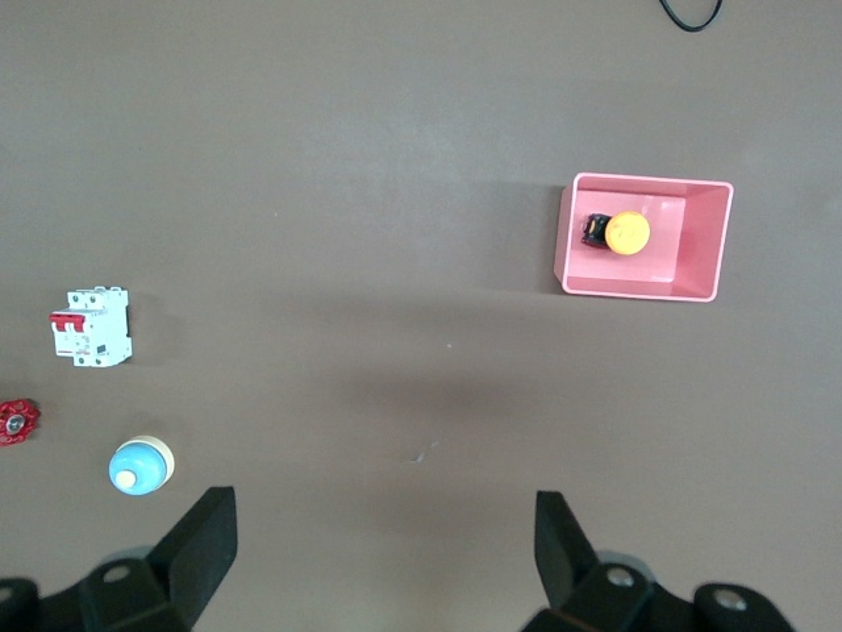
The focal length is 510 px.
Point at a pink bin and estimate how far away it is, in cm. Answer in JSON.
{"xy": [676, 269], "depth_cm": 53.0}
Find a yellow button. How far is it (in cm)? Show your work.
Position in the image: (626, 231)
Edges: (605, 233), (649, 233)
Apparent span = 649 - 605 = 44 px
Physical span ≈ 3.9 cm
Distance from the camera = focal length × physical span / apparent span = 510 × 3.9 / 44 = 45.2 cm
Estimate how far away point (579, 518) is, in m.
0.589
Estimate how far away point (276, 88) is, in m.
0.509
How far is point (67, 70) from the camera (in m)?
0.508
